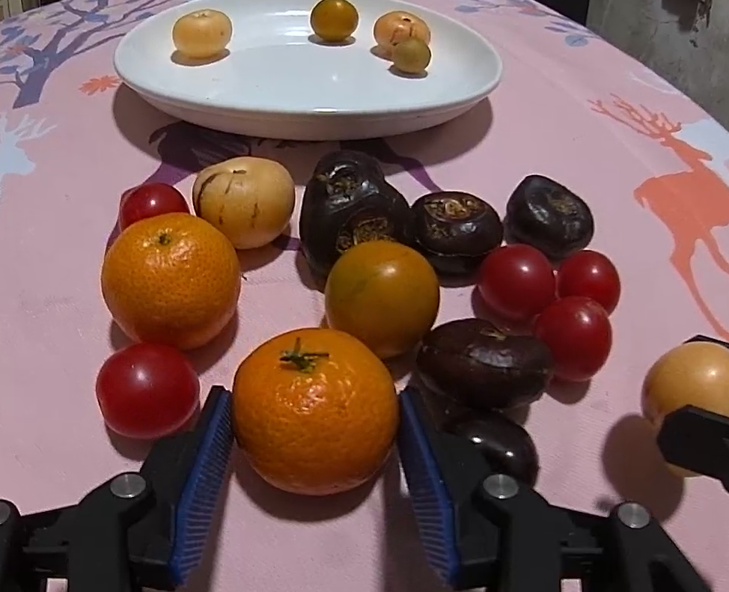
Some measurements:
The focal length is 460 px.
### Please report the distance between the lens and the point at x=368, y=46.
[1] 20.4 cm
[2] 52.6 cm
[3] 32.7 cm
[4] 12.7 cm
3

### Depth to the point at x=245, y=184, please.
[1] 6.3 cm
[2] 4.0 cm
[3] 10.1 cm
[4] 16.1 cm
4

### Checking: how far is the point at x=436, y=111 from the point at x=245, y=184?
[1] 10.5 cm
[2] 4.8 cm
1

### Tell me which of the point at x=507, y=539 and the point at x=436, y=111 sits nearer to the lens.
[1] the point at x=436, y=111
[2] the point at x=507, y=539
2

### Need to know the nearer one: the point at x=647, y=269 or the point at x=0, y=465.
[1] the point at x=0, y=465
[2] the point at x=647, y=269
1

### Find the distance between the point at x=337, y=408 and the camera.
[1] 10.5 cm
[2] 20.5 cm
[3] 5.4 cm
1

